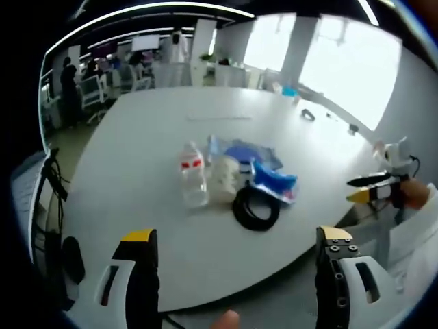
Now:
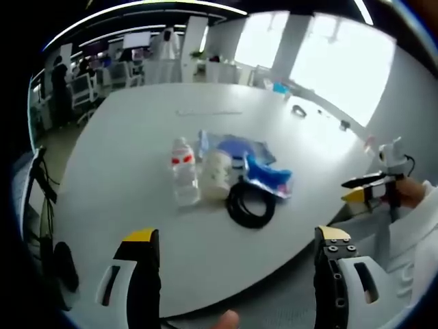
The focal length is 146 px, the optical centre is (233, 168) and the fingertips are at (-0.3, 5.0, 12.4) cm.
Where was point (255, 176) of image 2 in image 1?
[262, 181]
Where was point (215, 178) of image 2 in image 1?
[222, 183]
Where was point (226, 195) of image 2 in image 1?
[232, 198]
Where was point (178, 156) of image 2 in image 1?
[188, 161]
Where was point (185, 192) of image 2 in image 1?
[193, 195]
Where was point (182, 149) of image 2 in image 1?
[191, 154]
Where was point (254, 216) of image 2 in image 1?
[259, 219]
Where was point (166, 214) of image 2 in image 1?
[174, 215]
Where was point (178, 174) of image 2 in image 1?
[187, 178]
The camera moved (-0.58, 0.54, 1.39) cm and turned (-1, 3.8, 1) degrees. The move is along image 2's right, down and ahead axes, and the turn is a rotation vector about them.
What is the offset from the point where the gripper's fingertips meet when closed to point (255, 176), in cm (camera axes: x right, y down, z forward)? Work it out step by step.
Match in image 1: (262, 181)
Lens distortion: small
With the camera's turn undone = (262, 181) rotated by (1, -3.8, -1) degrees = (252, 178)
Disparity in x = 252 - 255 = -3 px, too small to triangulate
Depth by eye ≈ 31.5 cm
Right of the camera ≈ 5.0 cm
Down from the camera ≈ 1.8 cm
From the fingertips = (right, down, depth) - fingertips = (5.0, 1.8, 31.5) - (-0.3, 5.0, 12.4) = (5.3, -3.2, 19.1) cm
Between the fingers? no
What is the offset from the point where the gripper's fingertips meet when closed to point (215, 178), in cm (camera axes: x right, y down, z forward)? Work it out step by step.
Match in image 1: (222, 183)
Lens distortion: small
With the camera's turn undone = (222, 183) rotated by (1, -3.8, -1) degrees = (212, 181)
Disparity in x = 212 - 215 = -3 px, too small to triangulate
Depth by eye ≈ 26.2 cm
Right of the camera = (x - centre x) * depth / focal length = (215 - 233) * 26.2 / 146 = -3.2 cm
Down from the camera = (y - centre y) * depth / focal length = (178 - 168) * 26.2 / 146 = 1.8 cm
From the fingertips = (right, down, depth) - fingertips = (-3.2, 1.8, 26.2) - (-0.3, 5.0, 12.4) = (-2.9, -3.2, 13.8) cm
Between the fingers? no
